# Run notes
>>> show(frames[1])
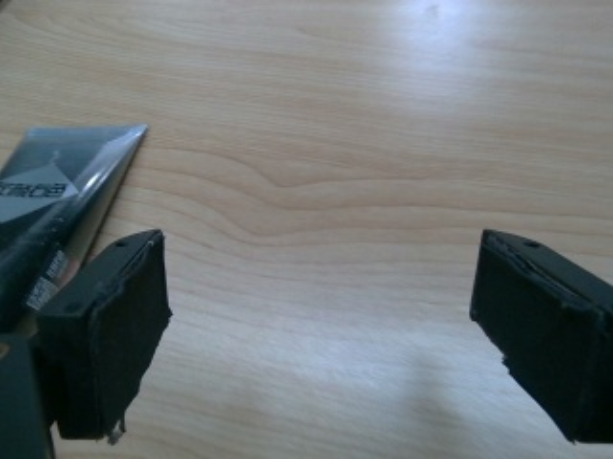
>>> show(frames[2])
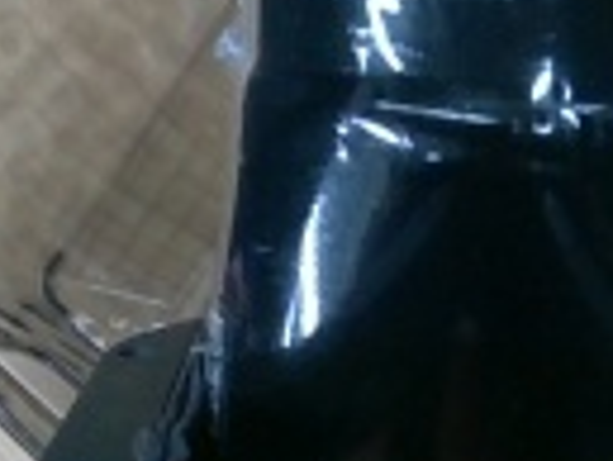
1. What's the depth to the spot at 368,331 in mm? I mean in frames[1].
141 mm or so.
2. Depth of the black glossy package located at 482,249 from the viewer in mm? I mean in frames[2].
It's about 73 mm away.
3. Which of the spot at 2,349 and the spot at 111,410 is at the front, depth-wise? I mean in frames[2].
The spot at 111,410 sits closer.
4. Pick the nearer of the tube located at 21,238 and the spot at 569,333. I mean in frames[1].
The spot at 569,333, by the look of it.
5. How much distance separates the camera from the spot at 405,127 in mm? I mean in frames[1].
Looks like 189 mm.
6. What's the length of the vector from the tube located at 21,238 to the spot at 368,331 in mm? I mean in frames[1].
125 mm or so.
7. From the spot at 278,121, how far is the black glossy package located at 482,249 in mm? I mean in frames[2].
It comes to 18 mm.
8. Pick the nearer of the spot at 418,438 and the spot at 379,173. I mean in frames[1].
the spot at 418,438
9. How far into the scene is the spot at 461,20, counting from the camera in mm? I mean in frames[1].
226 mm from the camera.
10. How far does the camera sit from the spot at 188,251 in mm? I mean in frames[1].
I'd estimate 162 mm.
